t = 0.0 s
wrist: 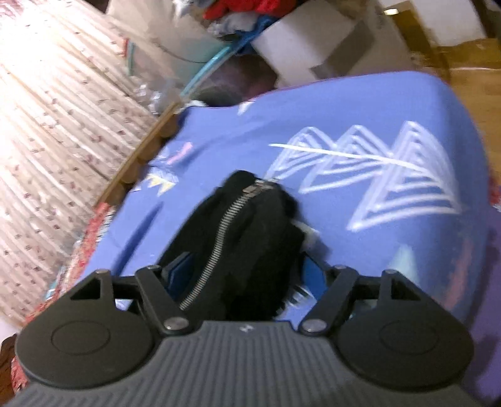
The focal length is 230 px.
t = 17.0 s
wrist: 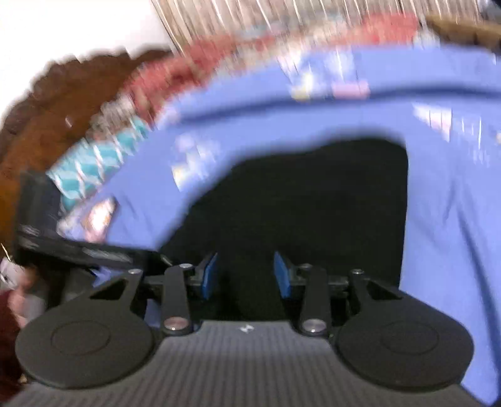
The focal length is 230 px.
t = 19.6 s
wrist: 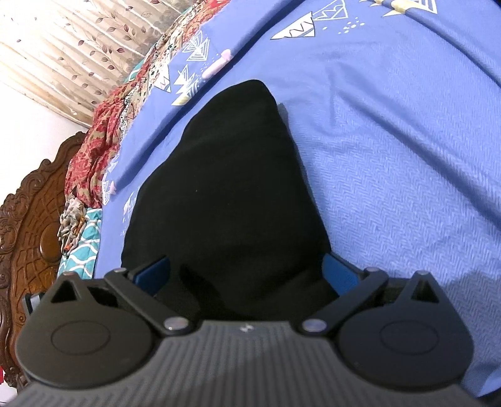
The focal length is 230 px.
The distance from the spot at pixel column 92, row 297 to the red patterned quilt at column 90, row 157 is 109.8 cm.
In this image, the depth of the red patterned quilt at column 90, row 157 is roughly 90.7 cm.
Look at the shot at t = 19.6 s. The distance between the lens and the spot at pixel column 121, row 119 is 81.8 cm.
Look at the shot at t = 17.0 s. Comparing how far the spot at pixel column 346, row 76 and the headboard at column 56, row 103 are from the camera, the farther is the headboard at column 56, row 103.
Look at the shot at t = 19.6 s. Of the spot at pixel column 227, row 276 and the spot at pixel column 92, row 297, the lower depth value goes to the spot at pixel column 92, row 297.
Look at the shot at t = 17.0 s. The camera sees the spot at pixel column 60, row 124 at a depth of 82.6 cm.
